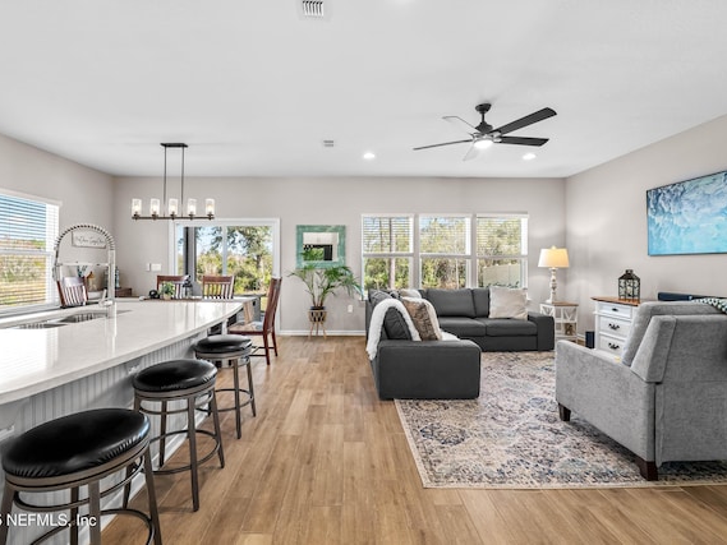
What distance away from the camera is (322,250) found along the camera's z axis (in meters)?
6.28

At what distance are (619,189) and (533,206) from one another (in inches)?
54.6

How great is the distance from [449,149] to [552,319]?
270 cm

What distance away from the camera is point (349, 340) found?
5902 mm

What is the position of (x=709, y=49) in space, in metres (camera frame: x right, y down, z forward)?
(2.37, -1.53, 2.57)

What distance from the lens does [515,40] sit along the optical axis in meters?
2.48

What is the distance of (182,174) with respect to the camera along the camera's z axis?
18.7 feet

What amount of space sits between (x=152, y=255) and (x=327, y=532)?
5.89 meters

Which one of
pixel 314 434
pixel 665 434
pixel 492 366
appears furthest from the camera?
pixel 492 366

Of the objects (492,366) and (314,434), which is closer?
(314,434)

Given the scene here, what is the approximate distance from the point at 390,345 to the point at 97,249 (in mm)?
5225

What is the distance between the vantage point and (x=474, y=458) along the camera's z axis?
7.64ft

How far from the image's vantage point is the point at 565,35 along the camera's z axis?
2.43m

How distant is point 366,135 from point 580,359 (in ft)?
10.2

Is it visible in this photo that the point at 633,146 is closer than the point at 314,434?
No

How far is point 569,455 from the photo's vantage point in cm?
237

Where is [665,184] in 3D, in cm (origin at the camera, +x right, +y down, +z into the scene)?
(351, -102, 436)

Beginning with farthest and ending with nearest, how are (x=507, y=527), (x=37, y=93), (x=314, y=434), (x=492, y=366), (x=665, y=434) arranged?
(x=492, y=366) > (x=37, y=93) > (x=314, y=434) > (x=665, y=434) > (x=507, y=527)

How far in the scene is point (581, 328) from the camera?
19.4ft

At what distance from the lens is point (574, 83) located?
3.06 meters

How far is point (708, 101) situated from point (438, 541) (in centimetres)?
426

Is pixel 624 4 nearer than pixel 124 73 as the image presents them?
Yes

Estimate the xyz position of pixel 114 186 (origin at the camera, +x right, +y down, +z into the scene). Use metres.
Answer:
(-4.13, -1.42, 6.24)
